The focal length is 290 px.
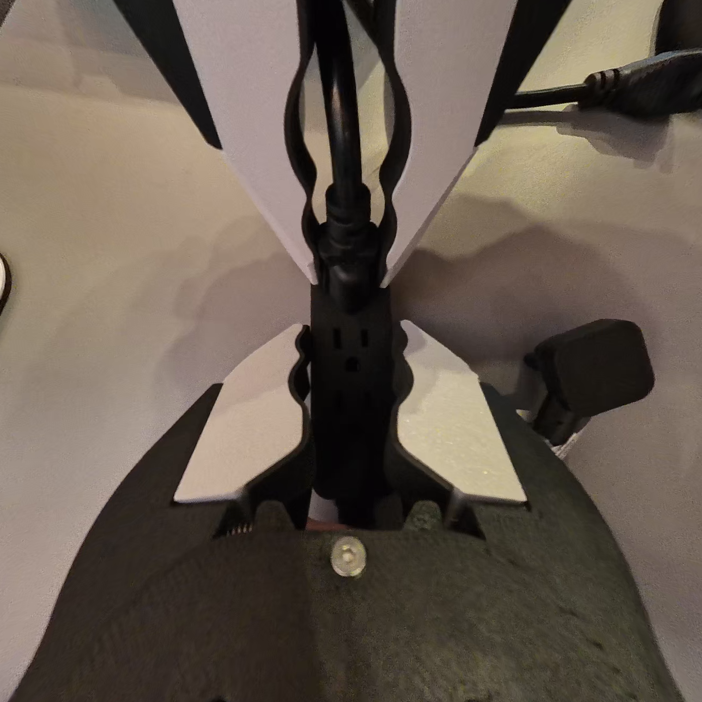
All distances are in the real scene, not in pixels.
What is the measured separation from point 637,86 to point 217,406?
0.285 meters

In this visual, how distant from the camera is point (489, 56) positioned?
0.217 feet

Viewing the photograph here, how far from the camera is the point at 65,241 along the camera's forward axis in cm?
17.3

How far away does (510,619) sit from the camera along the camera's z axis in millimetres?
42

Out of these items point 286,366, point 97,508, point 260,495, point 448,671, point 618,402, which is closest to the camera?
point 448,671

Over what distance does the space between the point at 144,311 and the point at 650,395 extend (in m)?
0.276

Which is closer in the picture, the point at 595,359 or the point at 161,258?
the point at 595,359

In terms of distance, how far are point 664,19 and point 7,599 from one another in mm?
504

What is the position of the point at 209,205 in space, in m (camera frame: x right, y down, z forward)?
(-0.085, -0.088, 0.178)

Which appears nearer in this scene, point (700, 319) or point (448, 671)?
point (448, 671)

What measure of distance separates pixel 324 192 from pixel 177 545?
0.186 metres

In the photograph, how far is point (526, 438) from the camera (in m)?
0.073

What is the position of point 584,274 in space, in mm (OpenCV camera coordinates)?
(133, -44, 168)

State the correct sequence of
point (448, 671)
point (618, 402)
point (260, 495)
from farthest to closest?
point (618, 402) → point (260, 495) → point (448, 671)

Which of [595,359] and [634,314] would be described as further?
[634,314]

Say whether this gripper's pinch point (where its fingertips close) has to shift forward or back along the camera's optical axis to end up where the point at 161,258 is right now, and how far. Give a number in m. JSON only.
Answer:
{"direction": "forward", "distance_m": 0.028}

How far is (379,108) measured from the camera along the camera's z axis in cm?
19.2

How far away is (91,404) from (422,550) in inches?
7.11

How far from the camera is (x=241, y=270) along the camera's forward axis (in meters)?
0.169

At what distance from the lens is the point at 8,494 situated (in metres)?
0.144

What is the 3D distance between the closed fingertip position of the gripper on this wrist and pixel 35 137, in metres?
0.241

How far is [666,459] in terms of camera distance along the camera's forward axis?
0.483 ft

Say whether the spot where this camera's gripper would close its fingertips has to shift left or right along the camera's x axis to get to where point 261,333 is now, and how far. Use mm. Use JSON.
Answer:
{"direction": "left", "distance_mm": 49}

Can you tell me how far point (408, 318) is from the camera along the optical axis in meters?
0.163

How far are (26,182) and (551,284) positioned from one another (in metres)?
0.320

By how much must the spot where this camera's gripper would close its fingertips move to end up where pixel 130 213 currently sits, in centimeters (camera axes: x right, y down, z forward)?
(-13.2, -7.1, 3.4)

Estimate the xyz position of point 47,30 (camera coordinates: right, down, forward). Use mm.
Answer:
(-211, -223, 205)
